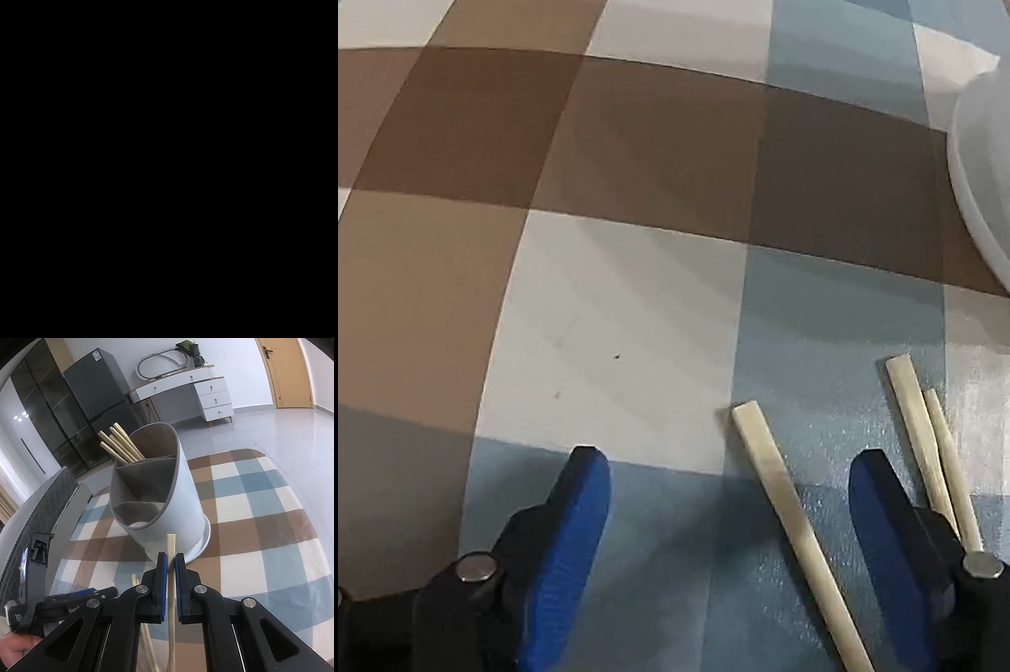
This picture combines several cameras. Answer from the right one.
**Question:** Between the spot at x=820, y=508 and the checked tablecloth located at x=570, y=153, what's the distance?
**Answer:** Approximately 12.2 cm.

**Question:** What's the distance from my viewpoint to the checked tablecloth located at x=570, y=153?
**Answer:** Estimated at 15.4 cm.

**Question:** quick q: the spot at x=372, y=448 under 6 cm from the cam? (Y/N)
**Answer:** N.

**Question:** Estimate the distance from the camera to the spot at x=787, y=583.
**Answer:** Somewhere near 12.3 cm.

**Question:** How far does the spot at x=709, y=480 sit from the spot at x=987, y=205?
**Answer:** 11.3 cm

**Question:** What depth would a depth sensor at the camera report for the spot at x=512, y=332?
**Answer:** Estimated at 13.7 cm.

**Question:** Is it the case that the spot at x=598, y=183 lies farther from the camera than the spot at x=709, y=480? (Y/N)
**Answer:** Y.

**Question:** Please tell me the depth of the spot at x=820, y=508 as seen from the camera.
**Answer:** Around 13.0 cm.

